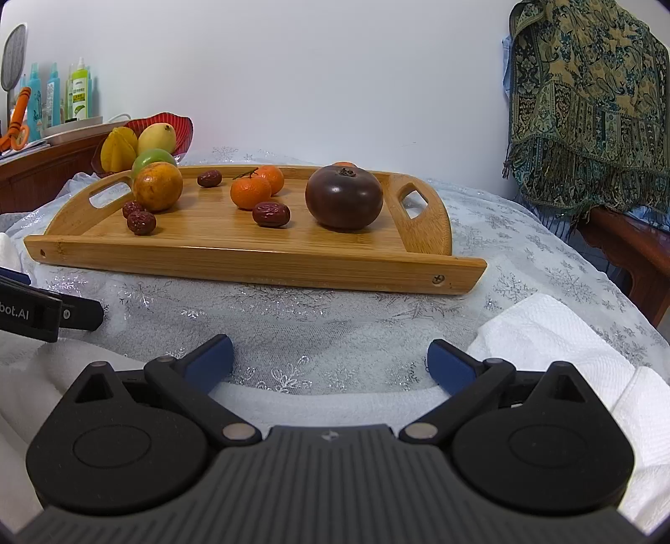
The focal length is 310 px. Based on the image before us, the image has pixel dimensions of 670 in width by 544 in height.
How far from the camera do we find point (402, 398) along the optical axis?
0.128 m

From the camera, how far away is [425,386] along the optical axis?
13.6 centimetres

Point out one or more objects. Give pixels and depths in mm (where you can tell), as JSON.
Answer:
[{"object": "dark purple tomato", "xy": [344, 196], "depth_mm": 235}, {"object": "bamboo tray", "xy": [260, 261], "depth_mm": 182}, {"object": "red bowl", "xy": [184, 125], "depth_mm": 534}, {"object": "patterned shawl", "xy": [586, 104]}]

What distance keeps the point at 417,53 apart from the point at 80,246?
707 mm

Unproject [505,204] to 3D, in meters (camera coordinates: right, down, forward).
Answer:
(0.303, -0.109, 0.478)

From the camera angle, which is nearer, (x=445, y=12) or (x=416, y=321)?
(x=416, y=321)

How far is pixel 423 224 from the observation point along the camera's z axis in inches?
9.27

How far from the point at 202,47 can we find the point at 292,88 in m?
0.268

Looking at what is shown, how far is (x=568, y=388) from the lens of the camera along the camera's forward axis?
0.066m

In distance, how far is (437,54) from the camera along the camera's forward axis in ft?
1.808

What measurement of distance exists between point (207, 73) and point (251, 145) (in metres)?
0.228

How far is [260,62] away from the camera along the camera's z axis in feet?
1.947

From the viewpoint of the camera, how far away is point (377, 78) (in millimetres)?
596

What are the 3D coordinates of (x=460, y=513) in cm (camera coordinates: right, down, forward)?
(2.0, 3.8, 3.4)

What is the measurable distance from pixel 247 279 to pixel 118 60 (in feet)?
2.928

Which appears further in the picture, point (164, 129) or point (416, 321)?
point (164, 129)

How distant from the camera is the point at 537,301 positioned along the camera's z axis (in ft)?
0.616

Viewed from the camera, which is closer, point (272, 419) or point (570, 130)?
point (272, 419)
